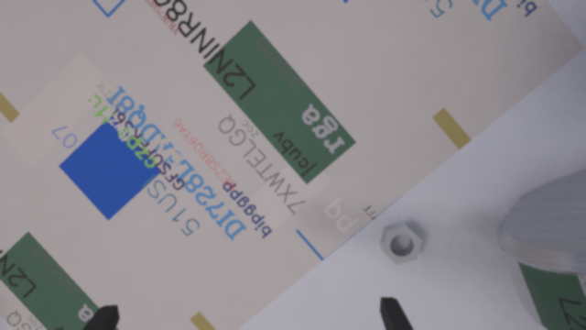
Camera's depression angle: 82°
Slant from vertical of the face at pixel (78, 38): 90°
